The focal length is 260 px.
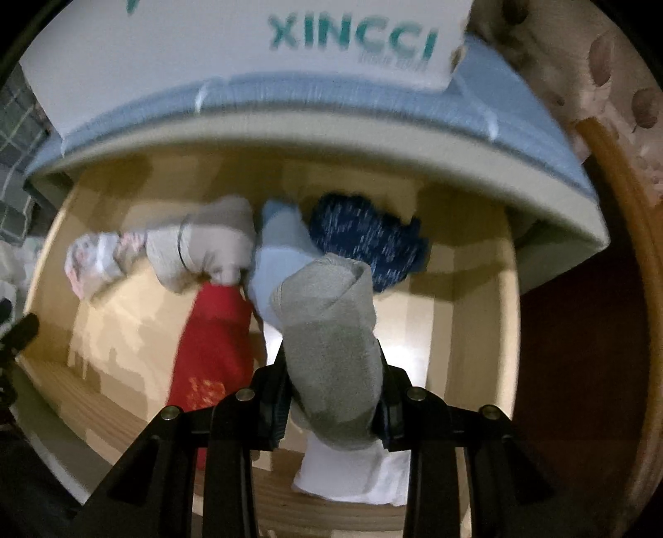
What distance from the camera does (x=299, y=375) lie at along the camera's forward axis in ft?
0.275

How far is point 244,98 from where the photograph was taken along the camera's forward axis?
0.086 meters

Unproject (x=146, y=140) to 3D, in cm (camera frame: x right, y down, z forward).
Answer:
(-8.9, -7.0, 8.9)

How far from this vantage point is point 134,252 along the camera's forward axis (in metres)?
0.187

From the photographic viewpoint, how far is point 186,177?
0.791 feet

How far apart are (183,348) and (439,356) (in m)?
0.188

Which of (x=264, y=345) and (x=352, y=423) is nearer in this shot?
(x=352, y=423)

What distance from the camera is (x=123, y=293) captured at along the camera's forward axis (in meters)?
0.196

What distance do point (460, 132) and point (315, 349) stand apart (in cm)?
10.8

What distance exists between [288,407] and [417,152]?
0.107 meters

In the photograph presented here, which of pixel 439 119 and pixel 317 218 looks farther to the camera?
pixel 317 218

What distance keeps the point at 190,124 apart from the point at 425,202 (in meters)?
0.214

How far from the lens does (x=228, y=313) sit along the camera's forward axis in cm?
14.6

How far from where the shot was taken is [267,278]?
0.153 metres

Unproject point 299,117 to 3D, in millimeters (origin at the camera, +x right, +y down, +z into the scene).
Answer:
(-11, -66, 88)

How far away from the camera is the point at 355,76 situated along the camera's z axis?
3.46 inches
